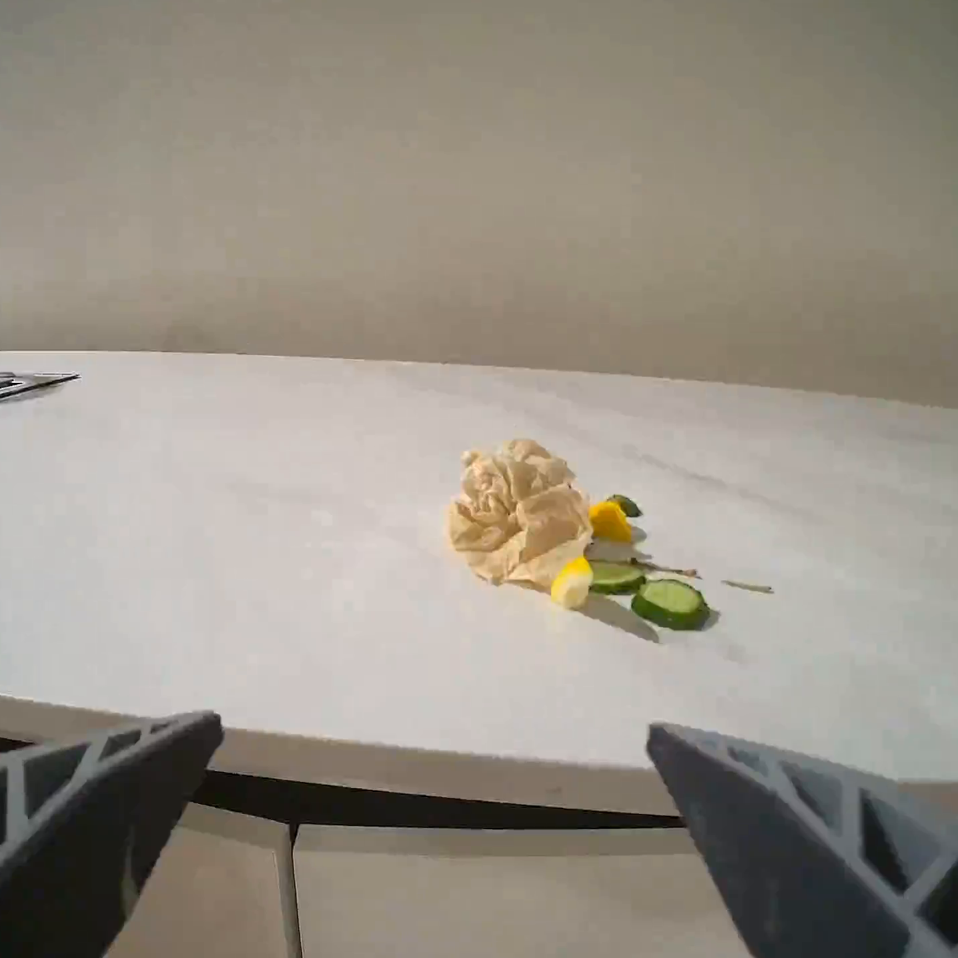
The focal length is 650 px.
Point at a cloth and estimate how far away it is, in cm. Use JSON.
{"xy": [519, 517], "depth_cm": 26.4}
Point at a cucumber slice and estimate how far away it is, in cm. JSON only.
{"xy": [673, 604], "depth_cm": 22.6}
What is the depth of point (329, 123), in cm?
95.6
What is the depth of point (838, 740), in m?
0.167
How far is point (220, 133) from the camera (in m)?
0.960
